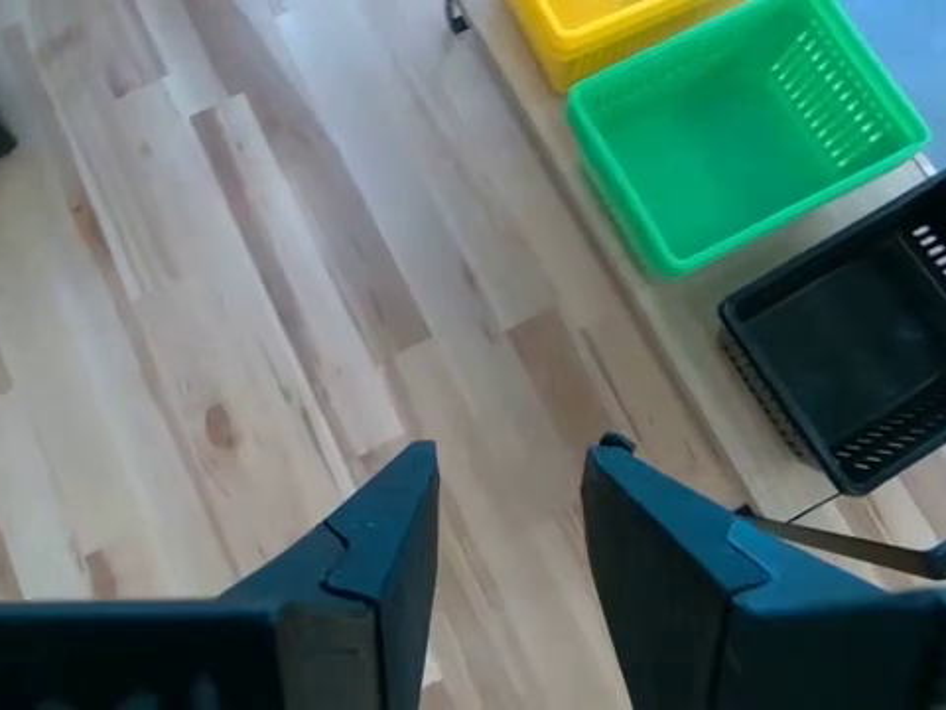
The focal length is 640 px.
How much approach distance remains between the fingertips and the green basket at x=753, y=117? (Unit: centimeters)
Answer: approx. 33.8cm
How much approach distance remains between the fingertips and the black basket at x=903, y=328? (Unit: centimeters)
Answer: approx. 25.9cm
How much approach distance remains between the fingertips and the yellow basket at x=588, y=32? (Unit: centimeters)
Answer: approx. 29.3cm
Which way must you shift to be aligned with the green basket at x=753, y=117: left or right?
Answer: right
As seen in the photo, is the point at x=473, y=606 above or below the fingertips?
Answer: below
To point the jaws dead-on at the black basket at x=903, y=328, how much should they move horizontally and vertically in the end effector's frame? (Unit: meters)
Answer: right by 0.255m / down by 0.059m
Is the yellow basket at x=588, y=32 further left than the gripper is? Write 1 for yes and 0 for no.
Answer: 0
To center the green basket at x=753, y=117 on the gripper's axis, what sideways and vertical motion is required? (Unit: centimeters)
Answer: right by 18.2cm / up by 5.7cm
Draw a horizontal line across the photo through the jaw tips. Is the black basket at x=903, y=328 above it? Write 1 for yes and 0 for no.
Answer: 1
